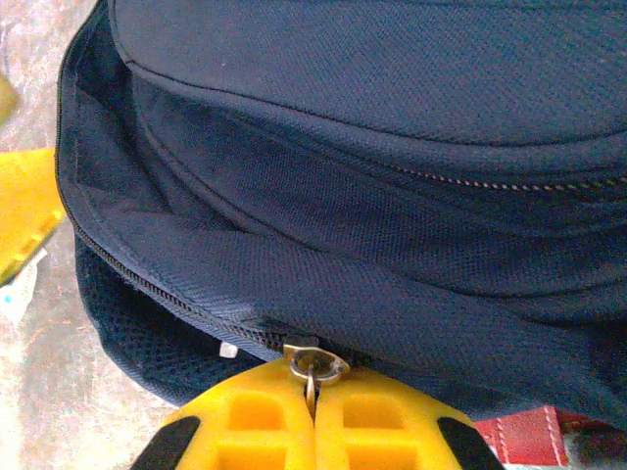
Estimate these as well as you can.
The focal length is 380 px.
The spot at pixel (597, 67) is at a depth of 7.1 centimeters.
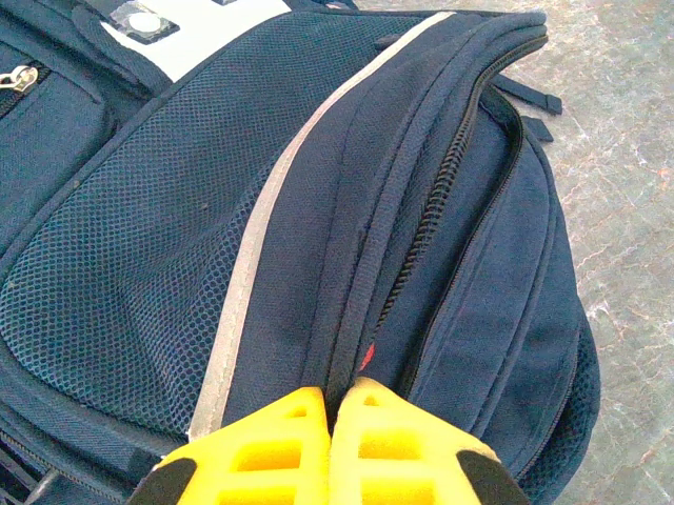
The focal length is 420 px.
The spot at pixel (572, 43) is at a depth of 45.8 centimeters.
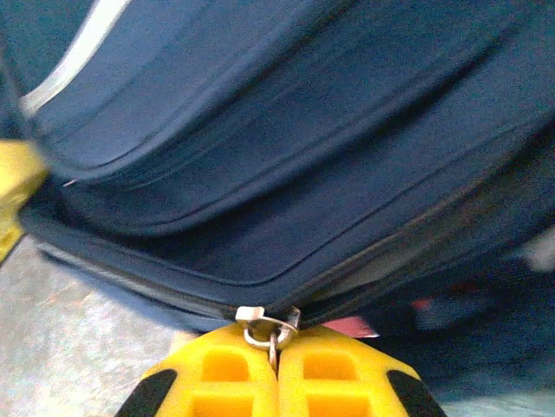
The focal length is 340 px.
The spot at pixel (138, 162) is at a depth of 12.4 centimeters.
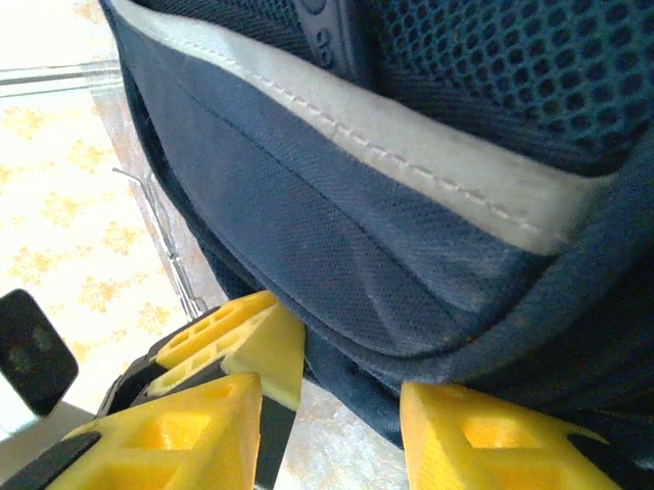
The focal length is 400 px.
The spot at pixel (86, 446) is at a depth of 6.1 centimeters.
